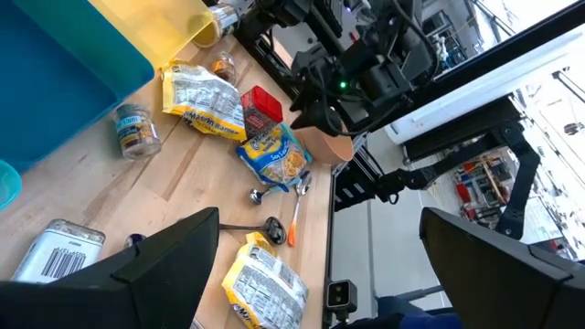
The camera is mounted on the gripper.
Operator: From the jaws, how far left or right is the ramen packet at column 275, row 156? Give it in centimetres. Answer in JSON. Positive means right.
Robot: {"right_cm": -4}
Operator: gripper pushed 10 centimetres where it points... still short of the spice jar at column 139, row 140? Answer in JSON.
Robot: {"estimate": true}
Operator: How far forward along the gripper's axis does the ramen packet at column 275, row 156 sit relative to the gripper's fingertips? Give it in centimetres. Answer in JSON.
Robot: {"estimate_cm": 39}
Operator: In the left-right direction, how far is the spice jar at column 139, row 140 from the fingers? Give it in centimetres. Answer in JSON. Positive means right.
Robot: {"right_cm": -18}
